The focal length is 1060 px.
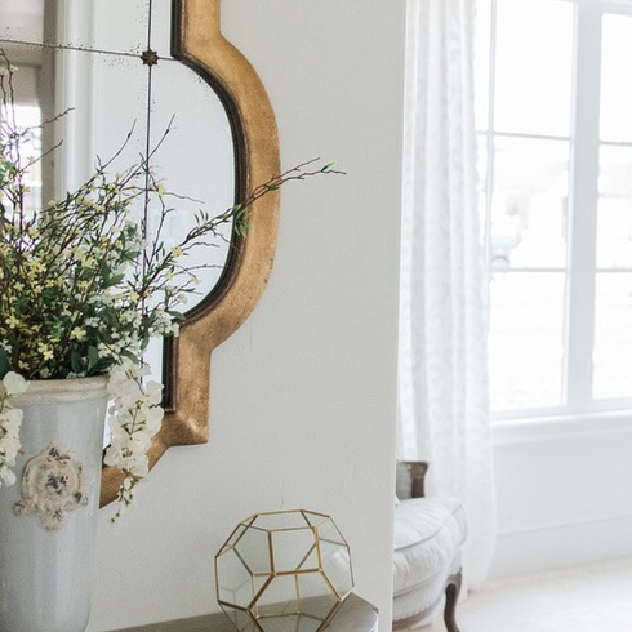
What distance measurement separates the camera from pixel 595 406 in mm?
4665

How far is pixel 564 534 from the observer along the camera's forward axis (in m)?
4.49

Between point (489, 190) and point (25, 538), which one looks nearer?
point (25, 538)

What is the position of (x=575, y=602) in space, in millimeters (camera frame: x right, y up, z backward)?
(996, -1102, -3997)

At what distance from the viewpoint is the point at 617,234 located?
4.68 m

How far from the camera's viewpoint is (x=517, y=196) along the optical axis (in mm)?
4463

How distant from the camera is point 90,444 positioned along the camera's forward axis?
145 cm

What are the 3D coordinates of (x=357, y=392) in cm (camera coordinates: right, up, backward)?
(8, -14, -189)

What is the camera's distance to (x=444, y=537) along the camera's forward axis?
3.39 m

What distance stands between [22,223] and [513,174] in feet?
10.7

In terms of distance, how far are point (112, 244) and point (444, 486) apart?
9.12 feet

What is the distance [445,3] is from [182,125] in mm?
2497

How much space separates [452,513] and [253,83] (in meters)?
2.17

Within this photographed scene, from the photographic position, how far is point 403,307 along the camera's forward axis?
13.0 ft

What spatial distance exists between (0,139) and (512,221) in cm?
320

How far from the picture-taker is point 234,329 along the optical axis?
1.77 m

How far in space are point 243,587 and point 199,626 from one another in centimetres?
11

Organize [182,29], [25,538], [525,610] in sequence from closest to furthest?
[25,538] → [182,29] → [525,610]

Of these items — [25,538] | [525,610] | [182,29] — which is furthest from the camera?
[525,610]

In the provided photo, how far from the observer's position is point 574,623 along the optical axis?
3.77 m

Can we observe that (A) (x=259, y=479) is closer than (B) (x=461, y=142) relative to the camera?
Yes

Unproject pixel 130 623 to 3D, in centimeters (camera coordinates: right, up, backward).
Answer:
(-30, -50, -174)

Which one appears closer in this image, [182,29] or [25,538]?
[25,538]
